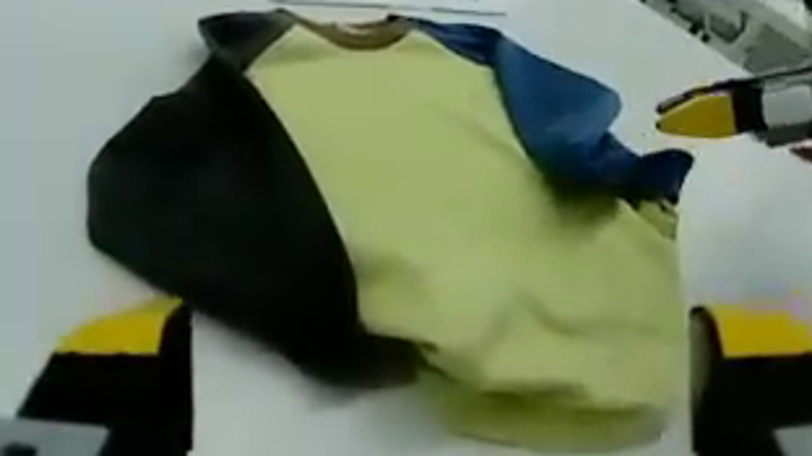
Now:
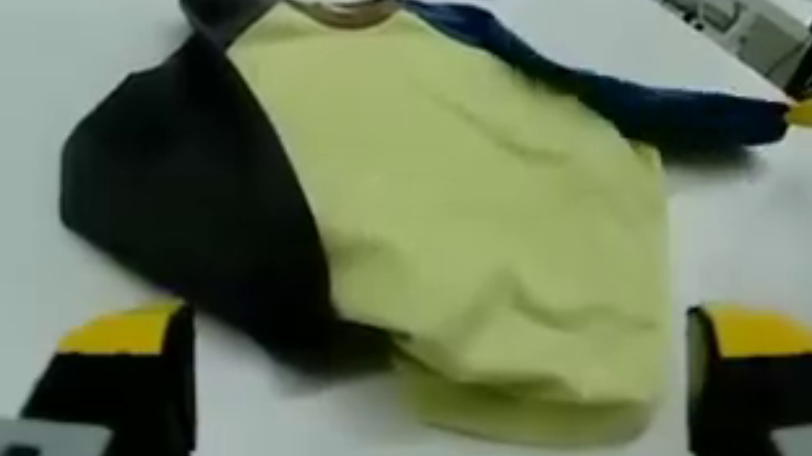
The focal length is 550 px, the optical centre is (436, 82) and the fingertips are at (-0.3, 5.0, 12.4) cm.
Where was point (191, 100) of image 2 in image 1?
[214, 122]
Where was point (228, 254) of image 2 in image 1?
[256, 272]
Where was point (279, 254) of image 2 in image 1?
[307, 271]
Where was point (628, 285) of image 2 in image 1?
[640, 295]
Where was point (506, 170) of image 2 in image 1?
[520, 187]
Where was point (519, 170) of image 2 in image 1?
[533, 187]
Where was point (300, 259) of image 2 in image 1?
[328, 276]
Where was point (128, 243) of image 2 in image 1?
[158, 264]
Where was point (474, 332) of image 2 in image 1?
[495, 343]
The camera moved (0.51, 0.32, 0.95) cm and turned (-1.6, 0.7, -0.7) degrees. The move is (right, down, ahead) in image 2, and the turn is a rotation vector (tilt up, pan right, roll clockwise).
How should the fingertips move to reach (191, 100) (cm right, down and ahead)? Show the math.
In image 1: (214, 122)
Lens distortion: too large to triangulate
Depth: about 25.4 cm
Right of the camera: about -12.2 cm
Down from the camera: about 0.9 cm
Offset = (right, down, depth) - fingertips = (-12.2, 0.9, 25.4) - (-0.3, 5.0, 12.4) = (-11.9, -4.1, 13.0) cm
Between the fingers? no
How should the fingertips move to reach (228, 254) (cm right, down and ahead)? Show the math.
In image 1: (256, 272)
Lens distortion: too large to triangulate
Depth: about 19.5 cm
Right of the camera: about -8.1 cm
Down from the camera: about 6.7 cm
Offset = (right, down, depth) - fingertips = (-8.1, 6.7, 19.5) - (-0.3, 5.0, 12.4) = (-7.8, 1.7, 7.1) cm
Between the fingers? no
